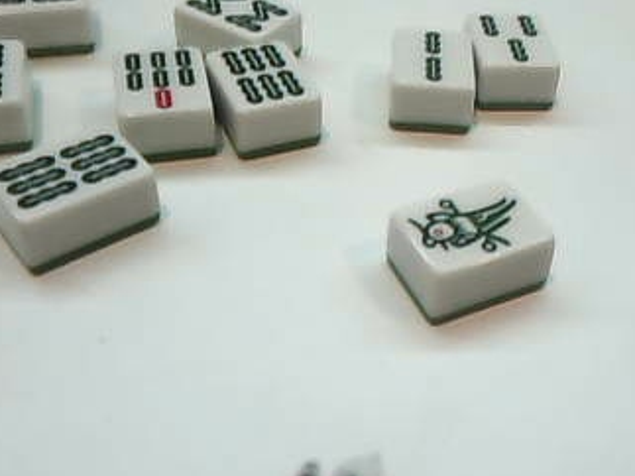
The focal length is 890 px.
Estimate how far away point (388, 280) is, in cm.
28.4
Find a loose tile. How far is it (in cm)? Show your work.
Pixel: (170, 109)
Edges: (116, 107), (210, 101)
Size in pixels = sqrt((210 - 116)^2 + (107 - 101)^2) = 94 px
Actual size ≈ 3.2 cm
Depth = focal length * actual size / size in pixels = 890 * 3.2 / 94 = 30.3 cm
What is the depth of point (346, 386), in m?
0.25
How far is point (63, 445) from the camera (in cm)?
22.9
